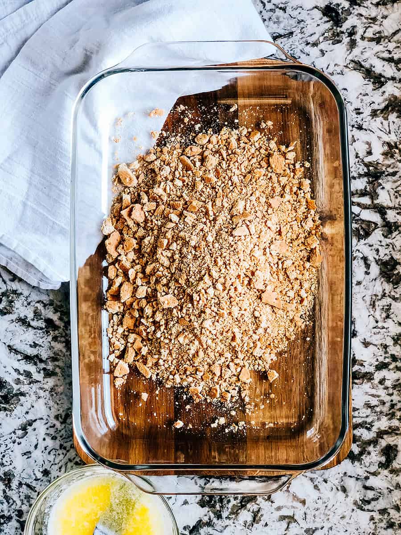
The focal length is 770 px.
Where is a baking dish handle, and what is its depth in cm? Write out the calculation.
Location: (205, 54)
Opposite edges: (115, 66), (300, 62)
Apparent size = √((300 - 115)² + (66 - 62)²) = 185 px
Physical size ≈ 15.5 cm
Depth = focal length × physical size / apparent size = 770 × 15.5 / 185 = 64.5 cm
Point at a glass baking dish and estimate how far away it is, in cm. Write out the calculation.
Location: (304, 359)
Opposite edges: (205, 44), (214, 490)
Apparent size = √((214 - 205)² + (490 - 44)²) = 446 px
Physical size ≈ 38.3 cm
Depth = focal length × physical size / apparent size = 770 × 38.3 / 446 = 66.1 cm
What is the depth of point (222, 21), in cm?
65.1
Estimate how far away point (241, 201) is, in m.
0.632
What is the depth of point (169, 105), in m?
0.663
